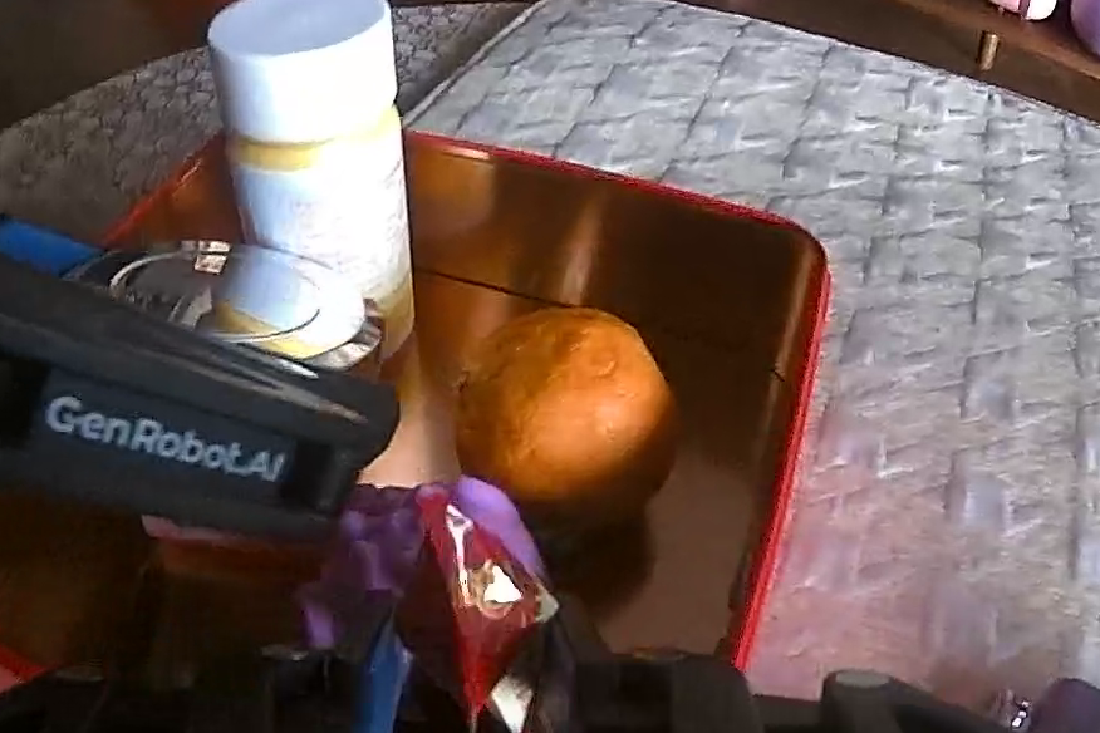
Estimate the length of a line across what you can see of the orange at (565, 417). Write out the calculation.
Physical size ≈ 5.3 cm
Opposite edges: (486, 339), (650, 500)
Apparent size = √((650 - 486)² + (500 - 339)²) = 230 px
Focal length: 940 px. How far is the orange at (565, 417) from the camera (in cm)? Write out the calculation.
Distance = focal length × physical size / apparent size = 940 × 5.3 / 230 = 21.7 cm
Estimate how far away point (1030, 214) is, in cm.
34.2
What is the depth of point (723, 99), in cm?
38.2
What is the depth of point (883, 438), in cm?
26.2
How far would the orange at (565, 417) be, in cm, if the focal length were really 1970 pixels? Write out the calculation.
Distance = focal length × physical size / apparent size = 1970 × 5.3 / 230 = 45.4 cm
